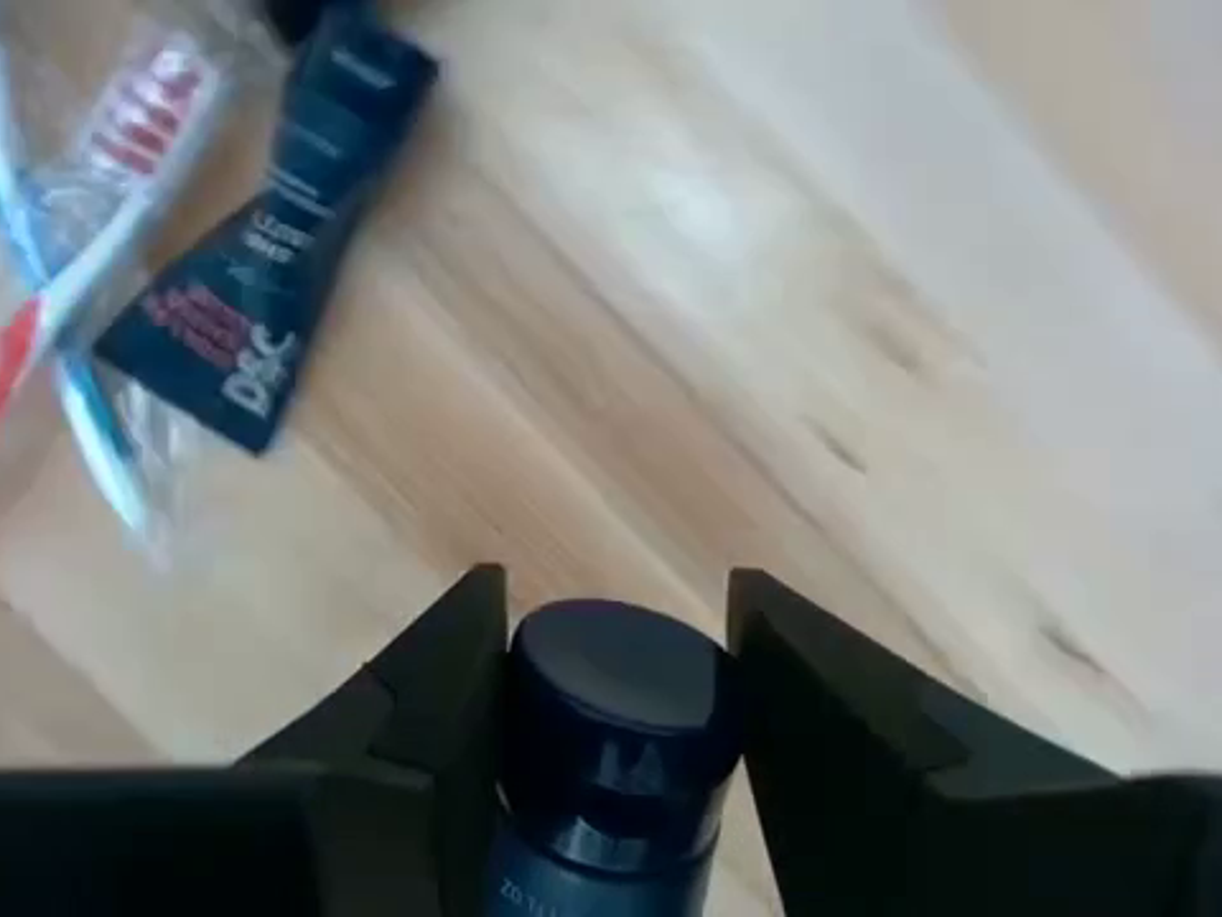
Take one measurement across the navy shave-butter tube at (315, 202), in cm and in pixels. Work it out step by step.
Real size ≈ 9.8 cm
Opposite edges: (176, 403), (420, 52)
Size in pixels = √((420 − 176)² + (403 − 52)²) = 427 px
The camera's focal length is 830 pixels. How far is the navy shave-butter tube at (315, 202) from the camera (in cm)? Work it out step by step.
Depth = focal length × real size ÷ size in pixels = 830 × 9.8 ÷ 427 = 19.0 cm
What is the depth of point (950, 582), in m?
0.204
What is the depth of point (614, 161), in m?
0.197
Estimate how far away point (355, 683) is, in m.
0.072
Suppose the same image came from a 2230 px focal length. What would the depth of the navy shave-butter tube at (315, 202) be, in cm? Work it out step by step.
Depth = focal length × real size ÷ size in pixels = 2230 × 9.8 ÷ 427 = 51.2 cm
